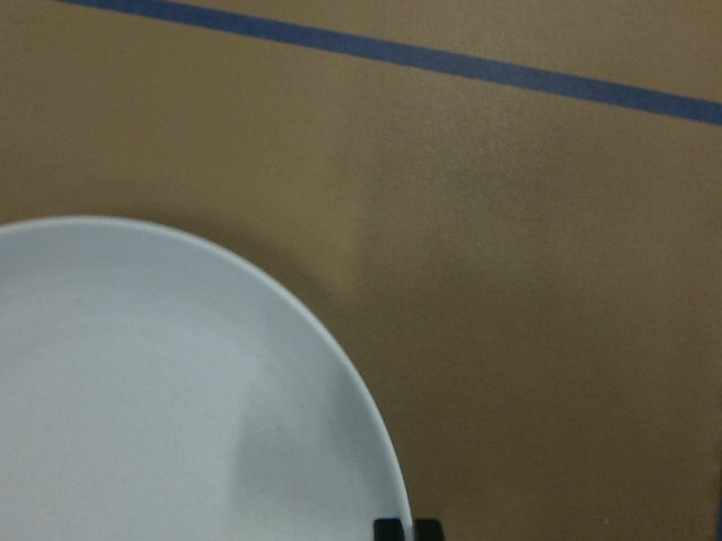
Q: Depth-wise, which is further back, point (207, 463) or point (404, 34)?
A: Point (404, 34).
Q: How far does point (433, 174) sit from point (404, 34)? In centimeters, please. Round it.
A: Around 7 cm.
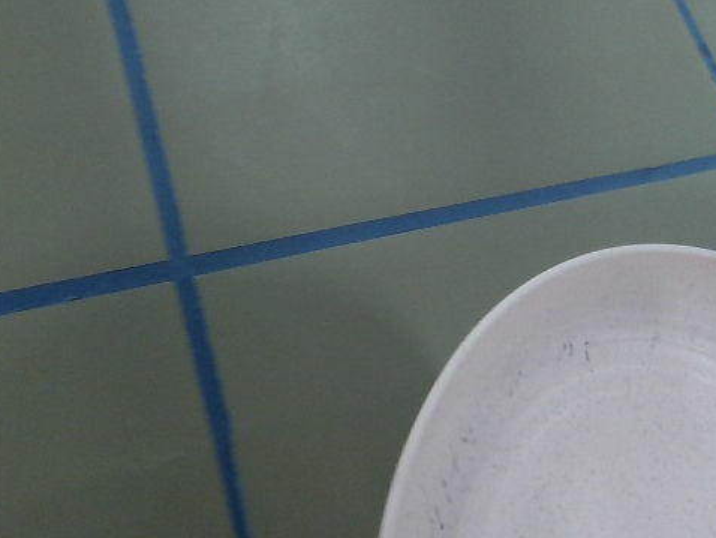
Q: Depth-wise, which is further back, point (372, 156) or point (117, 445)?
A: Point (372, 156).
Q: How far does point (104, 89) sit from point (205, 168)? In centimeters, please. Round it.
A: Around 6 cm.
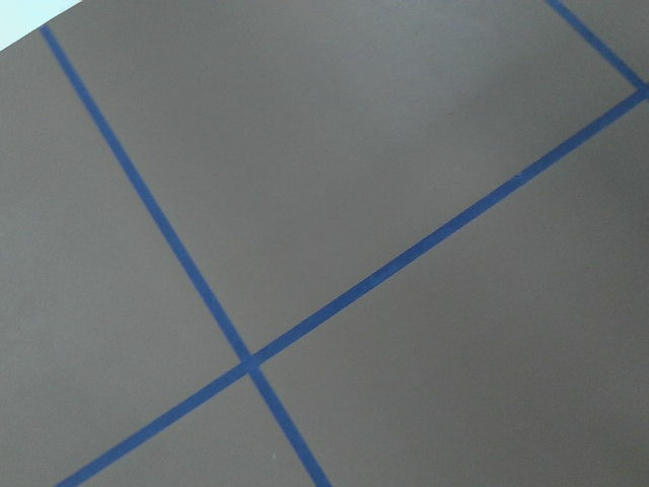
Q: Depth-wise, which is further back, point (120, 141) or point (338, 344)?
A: Point (120, 141).
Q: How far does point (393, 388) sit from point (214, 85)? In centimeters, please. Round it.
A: Around 30 cm.
